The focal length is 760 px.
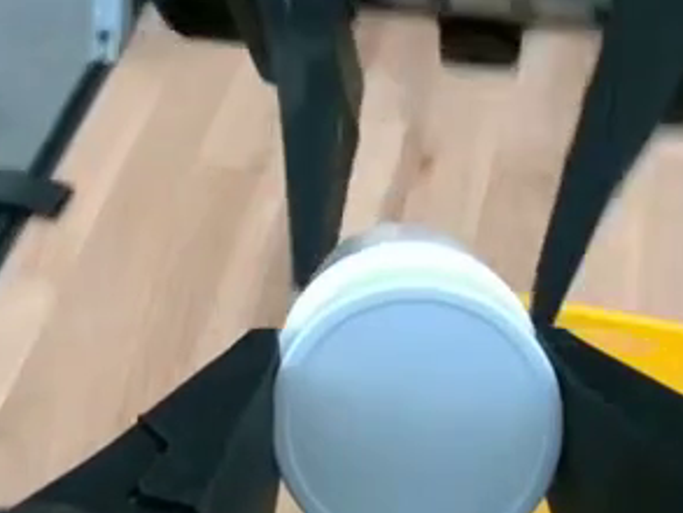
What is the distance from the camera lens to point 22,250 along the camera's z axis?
1.521ft

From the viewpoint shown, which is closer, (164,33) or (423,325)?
(423,325)

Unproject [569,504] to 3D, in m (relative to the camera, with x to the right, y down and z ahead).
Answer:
(0.026, 0.029, 0.089)

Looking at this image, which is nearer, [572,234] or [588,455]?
[588,455]

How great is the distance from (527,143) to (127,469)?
0.441 meters

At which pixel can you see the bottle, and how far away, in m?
[416, 392], 0.092 m

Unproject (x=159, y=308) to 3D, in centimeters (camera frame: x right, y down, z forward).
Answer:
(-10.5, 3.0, 43.6)

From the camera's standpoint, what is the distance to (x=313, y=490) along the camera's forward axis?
0.094 meters

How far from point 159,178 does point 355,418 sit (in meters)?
0.414

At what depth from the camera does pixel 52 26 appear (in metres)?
1.720

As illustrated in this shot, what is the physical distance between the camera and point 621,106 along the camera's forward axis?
0.152 metres

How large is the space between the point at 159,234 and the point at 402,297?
1.278 feet

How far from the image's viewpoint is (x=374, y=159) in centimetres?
47.8

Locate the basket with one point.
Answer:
[639,360]

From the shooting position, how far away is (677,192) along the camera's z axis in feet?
1.476

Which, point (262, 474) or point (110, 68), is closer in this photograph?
point (262, 474)

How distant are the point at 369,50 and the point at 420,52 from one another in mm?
36

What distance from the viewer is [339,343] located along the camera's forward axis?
9.2 centimetres

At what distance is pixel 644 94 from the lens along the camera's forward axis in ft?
0.497
